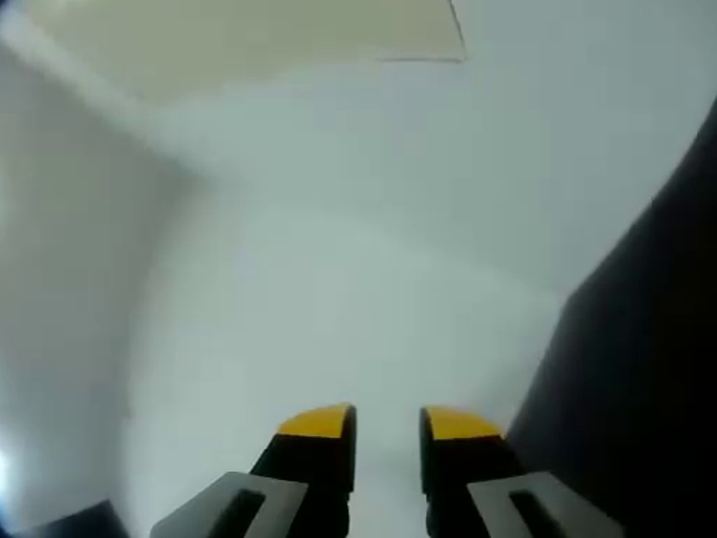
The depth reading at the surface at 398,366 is 25.1 inches.
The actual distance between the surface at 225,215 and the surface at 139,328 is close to 32.0 inches.
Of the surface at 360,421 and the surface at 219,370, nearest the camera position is the surface at 360,421.
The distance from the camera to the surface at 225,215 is 42.5 inches.
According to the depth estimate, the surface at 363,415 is 25.3 inches from the camera.
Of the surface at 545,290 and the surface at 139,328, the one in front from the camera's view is the surface at 545,290.
